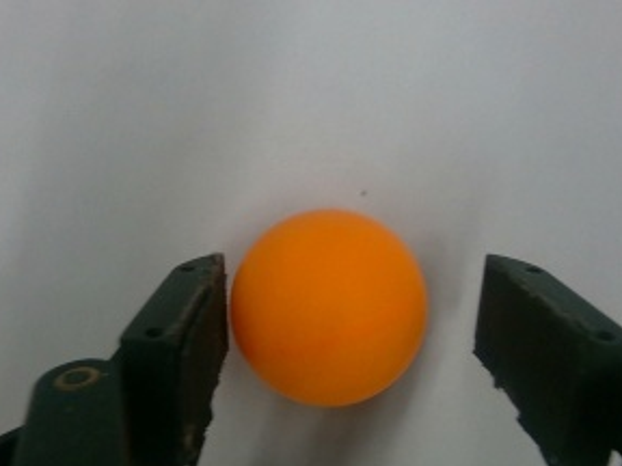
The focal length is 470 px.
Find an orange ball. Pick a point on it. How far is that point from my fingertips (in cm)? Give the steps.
Where the fingertips would meet: pixel (353, 290), depth: about 11.4 cm
Orange ball: pixel (327, 294), depth: about 8.8 cm
Ahead = object depth - fingertip depth = 8.8 - 11.4 = -2.6 cm
Right of the fingertips: about -0.7 cm
Down from the fingertips: about -0.1 cm
Total distance = sqrt(ahead^2 + right^2 + down^2) = sqrt((-2.6)^2 + (-0.7)^2 + (-0.1)^2) = 2.7 cm
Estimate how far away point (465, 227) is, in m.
0.123
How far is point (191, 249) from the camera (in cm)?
12.1
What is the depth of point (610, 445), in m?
0.069
